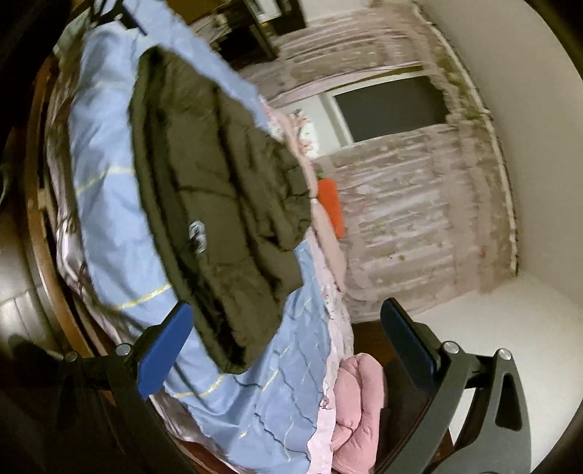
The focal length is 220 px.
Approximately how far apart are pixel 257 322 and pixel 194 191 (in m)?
0.22

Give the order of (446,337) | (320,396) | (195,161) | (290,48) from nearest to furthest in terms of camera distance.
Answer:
1. (195,161)
2. (320,396)
3. (446,337)
4. (290,48)

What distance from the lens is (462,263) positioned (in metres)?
1.64

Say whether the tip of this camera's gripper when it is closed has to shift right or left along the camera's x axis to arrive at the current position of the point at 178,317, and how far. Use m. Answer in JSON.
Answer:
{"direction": "left", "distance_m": 0.053}

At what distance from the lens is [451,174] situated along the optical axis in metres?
1.52

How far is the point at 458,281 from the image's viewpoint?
1.68 metres

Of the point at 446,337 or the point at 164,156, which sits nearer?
the point at 164,156

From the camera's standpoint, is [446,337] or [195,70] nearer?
[195,70]

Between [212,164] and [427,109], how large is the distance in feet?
6.98

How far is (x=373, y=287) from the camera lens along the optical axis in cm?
189.0

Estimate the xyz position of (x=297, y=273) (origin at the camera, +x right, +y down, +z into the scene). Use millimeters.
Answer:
(25, 102, 629)

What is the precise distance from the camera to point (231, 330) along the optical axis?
0.899ft

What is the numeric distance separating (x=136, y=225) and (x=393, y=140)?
1.89 metres

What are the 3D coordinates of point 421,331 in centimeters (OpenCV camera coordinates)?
(5.5, 3.9, 7.5)

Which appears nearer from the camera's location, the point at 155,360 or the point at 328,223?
the point at 155,360

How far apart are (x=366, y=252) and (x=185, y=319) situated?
6.233 ft

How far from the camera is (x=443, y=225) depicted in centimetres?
163.7

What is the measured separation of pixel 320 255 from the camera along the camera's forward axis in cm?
142.4

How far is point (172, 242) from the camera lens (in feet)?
0.84

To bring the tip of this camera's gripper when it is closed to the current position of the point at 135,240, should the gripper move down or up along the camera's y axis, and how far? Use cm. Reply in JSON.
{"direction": "up", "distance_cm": 3.3}

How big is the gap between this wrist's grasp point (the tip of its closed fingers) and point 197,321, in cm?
19.1

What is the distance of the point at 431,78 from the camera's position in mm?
1326

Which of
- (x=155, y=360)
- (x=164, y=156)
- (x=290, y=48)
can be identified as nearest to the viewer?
(x=155, y=360)

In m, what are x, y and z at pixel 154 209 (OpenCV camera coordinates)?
(-0.167, -0.034, 0.242)

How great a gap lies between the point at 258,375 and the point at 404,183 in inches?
71.10

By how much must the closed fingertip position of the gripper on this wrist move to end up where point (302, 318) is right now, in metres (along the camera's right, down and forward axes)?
(0.043, 0.227, 0.564)

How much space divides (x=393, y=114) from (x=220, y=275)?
6.782ft
